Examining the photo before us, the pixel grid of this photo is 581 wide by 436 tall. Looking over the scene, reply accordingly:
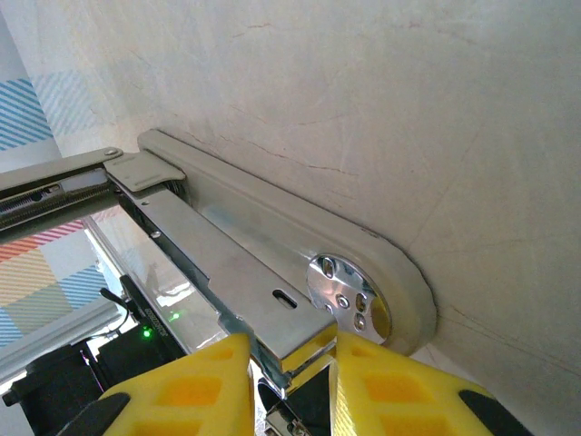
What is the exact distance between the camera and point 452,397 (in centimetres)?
6.0

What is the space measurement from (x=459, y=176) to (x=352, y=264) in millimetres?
34

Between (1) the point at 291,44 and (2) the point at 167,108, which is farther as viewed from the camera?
(2) the point at 167,108

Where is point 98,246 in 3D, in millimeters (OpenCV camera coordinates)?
(-298, 43, 562)

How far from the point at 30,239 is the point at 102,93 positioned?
1.584ft

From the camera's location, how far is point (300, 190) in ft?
0.346

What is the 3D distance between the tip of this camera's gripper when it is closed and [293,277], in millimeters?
30

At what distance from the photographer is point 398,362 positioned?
73 mm

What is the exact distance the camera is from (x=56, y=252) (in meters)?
0.615

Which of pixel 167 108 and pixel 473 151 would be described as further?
pixel 167 108

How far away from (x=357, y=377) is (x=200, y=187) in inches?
3.83

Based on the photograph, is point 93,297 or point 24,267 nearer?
point 24,267

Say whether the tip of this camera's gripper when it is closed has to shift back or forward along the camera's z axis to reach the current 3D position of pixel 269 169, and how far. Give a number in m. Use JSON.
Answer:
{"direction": "forward", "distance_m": 0.021}

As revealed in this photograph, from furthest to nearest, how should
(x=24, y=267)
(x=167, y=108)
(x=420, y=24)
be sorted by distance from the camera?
1. (x=24, y=267)
2. (x=167, y=108)
3. (x=420, y=24)

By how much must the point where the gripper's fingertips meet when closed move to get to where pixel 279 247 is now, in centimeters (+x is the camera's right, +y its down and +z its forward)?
(-0.4, -2.6, 2.3)

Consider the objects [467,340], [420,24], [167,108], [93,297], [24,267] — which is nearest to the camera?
[420,24]

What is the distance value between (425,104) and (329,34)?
0.026 metres

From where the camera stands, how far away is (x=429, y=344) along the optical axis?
0.298 feet

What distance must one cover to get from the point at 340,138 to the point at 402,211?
2.2 cm

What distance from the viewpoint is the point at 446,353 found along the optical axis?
88mm

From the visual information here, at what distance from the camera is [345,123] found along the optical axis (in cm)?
8.2

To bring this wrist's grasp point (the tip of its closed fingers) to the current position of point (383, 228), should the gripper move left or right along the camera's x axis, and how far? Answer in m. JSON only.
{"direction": "right", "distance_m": 0.022}

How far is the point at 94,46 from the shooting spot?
19.2 centimetres

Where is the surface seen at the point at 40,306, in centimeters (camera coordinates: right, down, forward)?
(-44.8, 15.9, 64.3)

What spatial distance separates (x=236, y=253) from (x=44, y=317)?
28.48 inches

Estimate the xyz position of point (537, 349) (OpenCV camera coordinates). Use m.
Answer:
(0.049, 0.025, 0.069)

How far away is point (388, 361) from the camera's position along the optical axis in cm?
7.3
